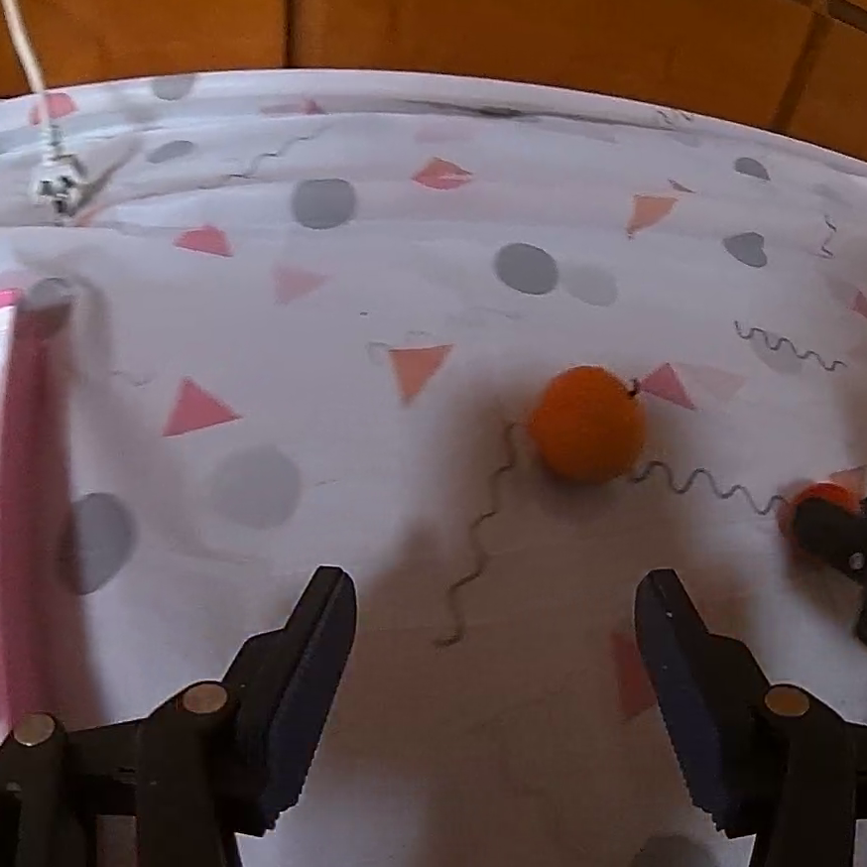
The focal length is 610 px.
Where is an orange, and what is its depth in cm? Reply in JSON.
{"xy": [587, 423], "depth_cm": 18.7}
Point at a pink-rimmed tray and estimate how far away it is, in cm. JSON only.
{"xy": [21, 480], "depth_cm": 13.9}
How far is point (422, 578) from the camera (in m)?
0.170
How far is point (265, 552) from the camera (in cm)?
16.5
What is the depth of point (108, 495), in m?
0.154
